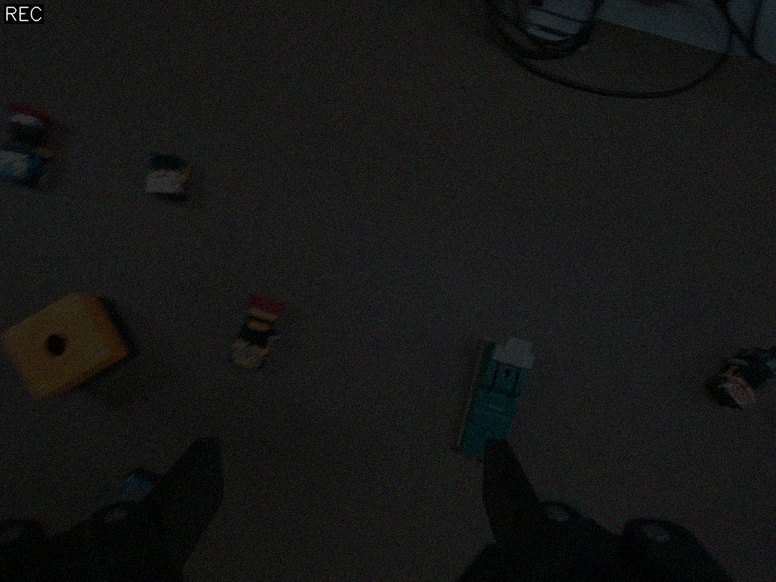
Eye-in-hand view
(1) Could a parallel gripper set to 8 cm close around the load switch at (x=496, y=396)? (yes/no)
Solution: Yes
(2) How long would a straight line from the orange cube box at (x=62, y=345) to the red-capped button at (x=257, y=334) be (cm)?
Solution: About 18.5 cm
